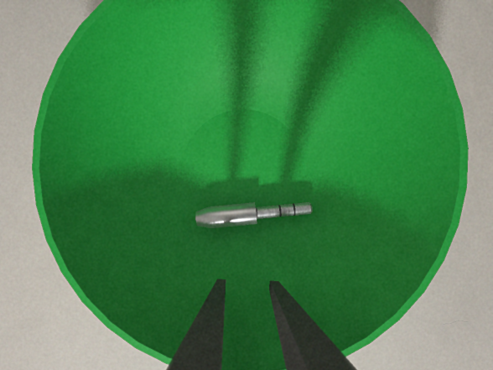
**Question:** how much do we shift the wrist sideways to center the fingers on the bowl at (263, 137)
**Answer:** 0.9 cm to the right

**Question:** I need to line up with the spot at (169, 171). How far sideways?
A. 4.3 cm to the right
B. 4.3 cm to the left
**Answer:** B

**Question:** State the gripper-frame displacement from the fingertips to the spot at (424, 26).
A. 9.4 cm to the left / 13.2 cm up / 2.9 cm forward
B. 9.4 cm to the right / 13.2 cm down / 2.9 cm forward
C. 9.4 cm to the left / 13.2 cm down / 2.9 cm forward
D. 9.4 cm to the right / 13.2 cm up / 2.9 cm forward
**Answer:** D

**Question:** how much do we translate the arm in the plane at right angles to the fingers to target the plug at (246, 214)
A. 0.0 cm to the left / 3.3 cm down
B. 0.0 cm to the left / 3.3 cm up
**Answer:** B

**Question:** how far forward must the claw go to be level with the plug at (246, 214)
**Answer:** 1.3 cm

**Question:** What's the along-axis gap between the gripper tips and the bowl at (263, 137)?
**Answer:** 2.6 cm

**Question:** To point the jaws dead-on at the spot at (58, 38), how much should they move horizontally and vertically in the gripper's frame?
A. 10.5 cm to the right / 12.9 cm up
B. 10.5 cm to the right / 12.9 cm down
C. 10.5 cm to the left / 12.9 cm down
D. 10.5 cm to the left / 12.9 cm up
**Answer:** D

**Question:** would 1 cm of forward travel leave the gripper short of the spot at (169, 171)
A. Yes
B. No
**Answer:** A

